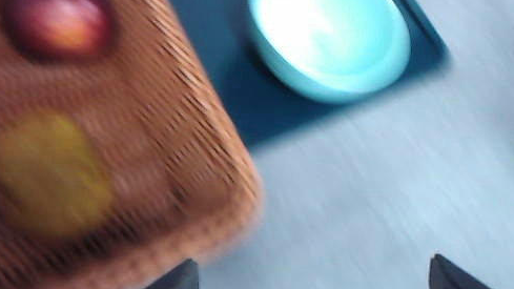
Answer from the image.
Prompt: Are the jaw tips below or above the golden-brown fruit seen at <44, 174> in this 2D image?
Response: below

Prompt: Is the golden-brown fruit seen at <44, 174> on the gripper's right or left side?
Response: left

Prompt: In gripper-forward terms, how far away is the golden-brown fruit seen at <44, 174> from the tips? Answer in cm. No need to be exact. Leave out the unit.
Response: 12

